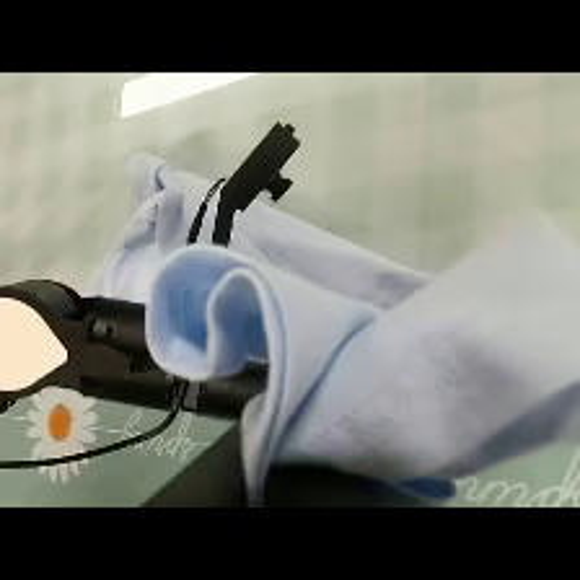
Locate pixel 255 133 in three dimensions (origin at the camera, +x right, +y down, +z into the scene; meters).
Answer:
(0.003, -0.171, 0.537)

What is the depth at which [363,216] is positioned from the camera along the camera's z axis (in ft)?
1.508

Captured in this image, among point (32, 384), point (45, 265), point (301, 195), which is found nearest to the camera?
point (32, 384)

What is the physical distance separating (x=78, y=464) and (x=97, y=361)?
0.310 meters

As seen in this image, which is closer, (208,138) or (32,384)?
(32,384)

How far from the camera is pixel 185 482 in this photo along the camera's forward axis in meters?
0.144

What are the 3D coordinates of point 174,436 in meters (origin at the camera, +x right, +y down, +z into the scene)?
(-0.071, 0.105, 0.545)

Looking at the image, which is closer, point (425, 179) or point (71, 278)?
point (425, 179)

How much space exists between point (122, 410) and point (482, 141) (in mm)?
400

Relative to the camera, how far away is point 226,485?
140mm

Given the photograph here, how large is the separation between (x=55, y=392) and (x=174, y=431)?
184mm

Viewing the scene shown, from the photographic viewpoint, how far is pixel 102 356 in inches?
13.66

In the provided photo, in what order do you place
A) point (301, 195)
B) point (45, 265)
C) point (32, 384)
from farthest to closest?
1. point (45, 265)
2. point (301, 195)
3. point (32, 384)

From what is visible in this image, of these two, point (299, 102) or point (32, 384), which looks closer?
point (32, 384)

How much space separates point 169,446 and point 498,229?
1.096 feet

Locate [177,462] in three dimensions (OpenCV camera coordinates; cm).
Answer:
(-6.8, 12.8, 54.0)

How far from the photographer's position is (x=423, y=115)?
0.442 metres

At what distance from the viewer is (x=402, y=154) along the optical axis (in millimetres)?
448

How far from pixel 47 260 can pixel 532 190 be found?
520 mm

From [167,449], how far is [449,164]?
0.342 metres

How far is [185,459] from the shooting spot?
535mm

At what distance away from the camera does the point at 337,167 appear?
1.578ft

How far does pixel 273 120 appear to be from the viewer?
0.526 m
